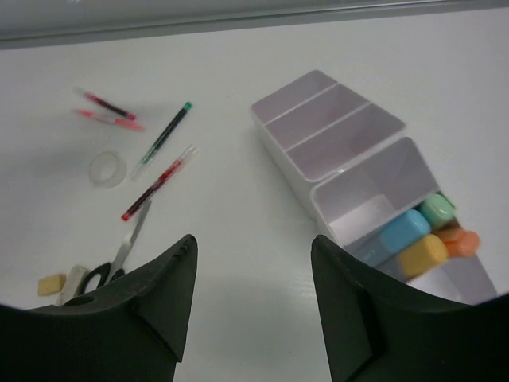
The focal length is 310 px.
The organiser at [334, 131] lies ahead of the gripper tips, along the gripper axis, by 15.4 centimeters.
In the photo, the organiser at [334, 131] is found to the right of the gripper.
